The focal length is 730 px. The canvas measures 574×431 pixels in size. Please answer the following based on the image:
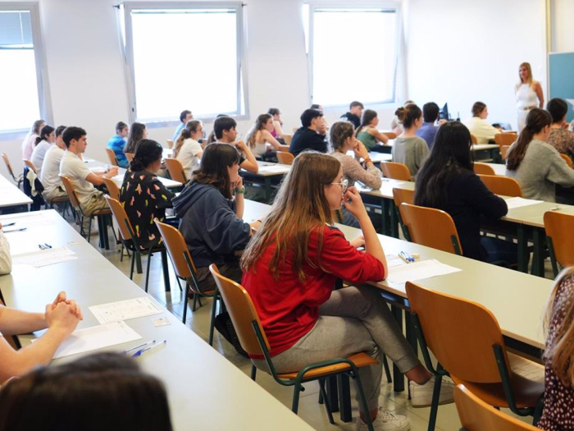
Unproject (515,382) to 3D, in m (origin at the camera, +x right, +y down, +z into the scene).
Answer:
(0.75, 0.55, 2.37)

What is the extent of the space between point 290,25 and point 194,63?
6.01 feet

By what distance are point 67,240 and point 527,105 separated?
24.1 feet

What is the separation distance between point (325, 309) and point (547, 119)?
105 inches

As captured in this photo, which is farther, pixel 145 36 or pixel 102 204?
pixel 145 36

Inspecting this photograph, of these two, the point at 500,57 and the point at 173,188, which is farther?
the point at 500,57

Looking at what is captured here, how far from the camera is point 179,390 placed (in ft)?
6.44

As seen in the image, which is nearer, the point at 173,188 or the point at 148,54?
the point at 173,188

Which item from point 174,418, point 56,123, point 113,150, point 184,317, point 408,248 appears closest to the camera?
point 174,418

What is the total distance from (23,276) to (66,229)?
1115mm

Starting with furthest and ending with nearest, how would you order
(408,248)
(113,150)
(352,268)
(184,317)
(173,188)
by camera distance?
(113,150)
(173,188)
(184,317)
(408,248)
(352,268)

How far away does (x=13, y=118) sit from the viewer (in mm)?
11496

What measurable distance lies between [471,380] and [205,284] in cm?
189

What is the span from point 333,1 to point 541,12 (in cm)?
392

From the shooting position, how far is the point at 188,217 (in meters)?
3.92

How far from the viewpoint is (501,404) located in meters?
2.28

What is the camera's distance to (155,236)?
5045 millimetres

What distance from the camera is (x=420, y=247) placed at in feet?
11.0

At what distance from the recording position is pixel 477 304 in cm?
207

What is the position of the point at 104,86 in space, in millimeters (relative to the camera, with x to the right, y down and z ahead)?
(-2862, -2030, 11832)

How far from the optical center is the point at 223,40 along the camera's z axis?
40.9 feet

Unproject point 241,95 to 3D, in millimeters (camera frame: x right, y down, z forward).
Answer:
(-775, -2061, 12729)

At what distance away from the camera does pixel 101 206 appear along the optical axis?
664 cm
